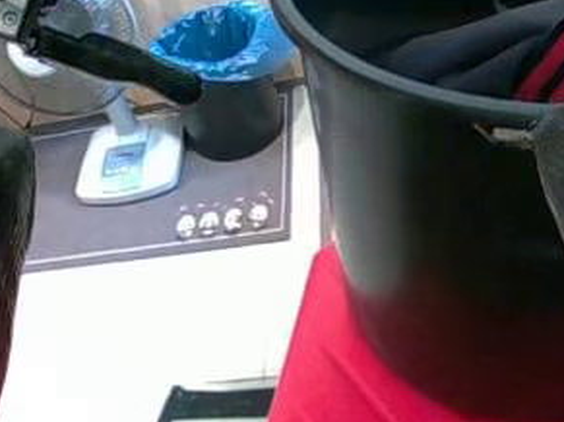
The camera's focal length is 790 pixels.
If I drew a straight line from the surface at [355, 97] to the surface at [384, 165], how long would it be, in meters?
0.042 m
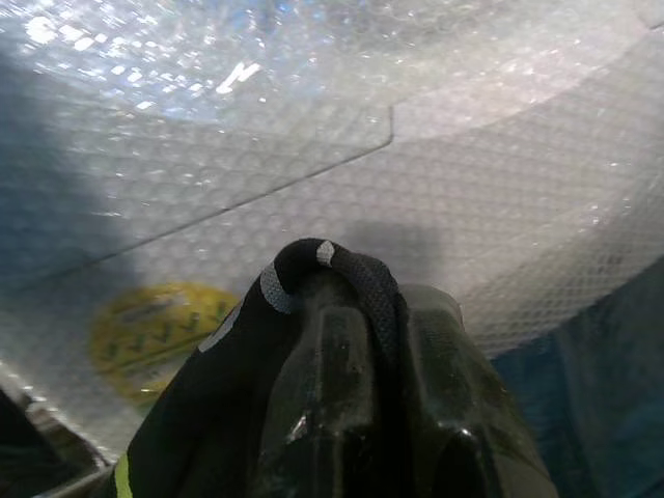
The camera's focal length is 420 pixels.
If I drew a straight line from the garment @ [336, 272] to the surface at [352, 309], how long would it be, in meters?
0.024 m
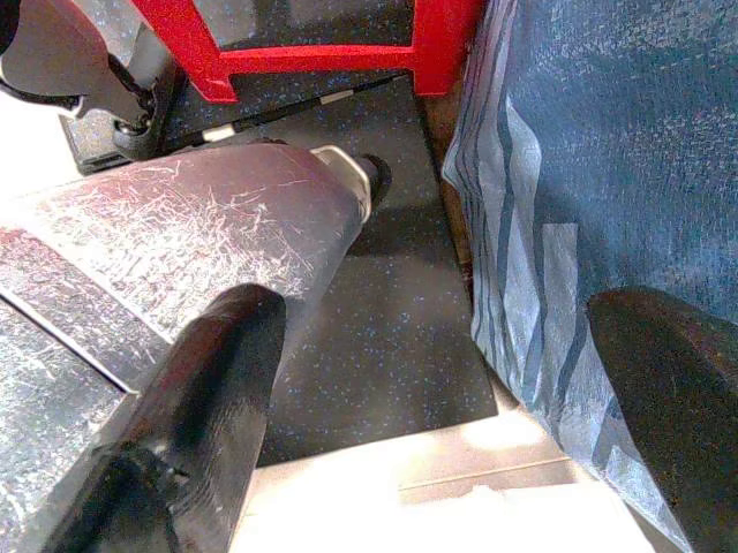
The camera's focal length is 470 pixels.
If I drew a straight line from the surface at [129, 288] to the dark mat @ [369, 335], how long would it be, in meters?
0.556 m
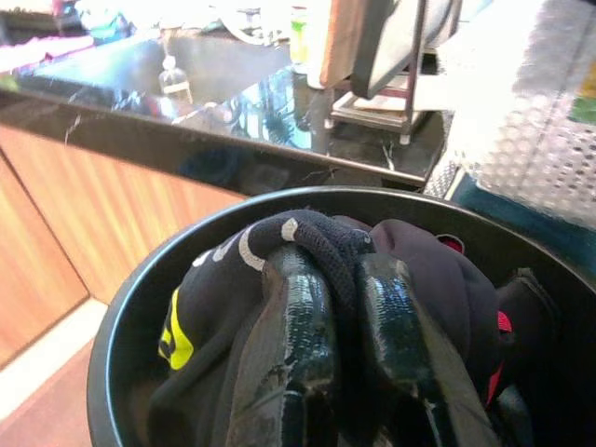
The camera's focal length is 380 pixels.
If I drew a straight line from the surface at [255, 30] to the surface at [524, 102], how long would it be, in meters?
1.085 m
